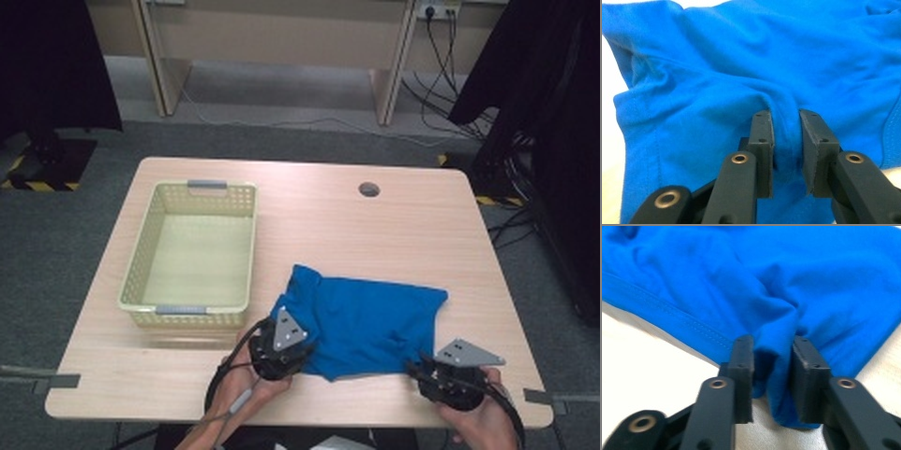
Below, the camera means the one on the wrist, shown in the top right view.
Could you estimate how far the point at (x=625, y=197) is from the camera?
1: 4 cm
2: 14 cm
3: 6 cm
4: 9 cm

4: 9 cm

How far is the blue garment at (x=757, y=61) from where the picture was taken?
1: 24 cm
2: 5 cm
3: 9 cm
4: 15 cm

4: 15 cm

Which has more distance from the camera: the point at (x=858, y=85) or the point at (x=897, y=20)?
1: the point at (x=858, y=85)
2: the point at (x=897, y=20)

2: the point at (x=897, y=20)

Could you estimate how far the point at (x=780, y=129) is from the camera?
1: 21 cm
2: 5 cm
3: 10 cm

3: 10 cm

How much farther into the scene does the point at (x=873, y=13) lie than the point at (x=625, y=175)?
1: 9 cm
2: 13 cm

1: 9 cm

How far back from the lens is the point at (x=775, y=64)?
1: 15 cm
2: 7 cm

1: 15 cm

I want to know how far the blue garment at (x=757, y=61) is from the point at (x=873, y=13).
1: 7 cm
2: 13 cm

2: 13 cm

